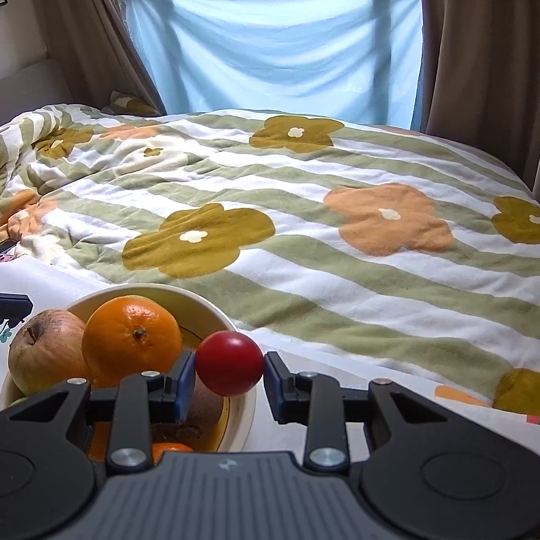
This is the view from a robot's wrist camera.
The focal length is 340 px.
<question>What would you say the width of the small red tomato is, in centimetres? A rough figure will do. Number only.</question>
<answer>3</answer>
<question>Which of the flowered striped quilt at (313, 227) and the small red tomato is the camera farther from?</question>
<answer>flowered striped quilt</answer>
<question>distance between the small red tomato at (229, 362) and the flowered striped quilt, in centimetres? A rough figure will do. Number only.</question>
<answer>55</answer>
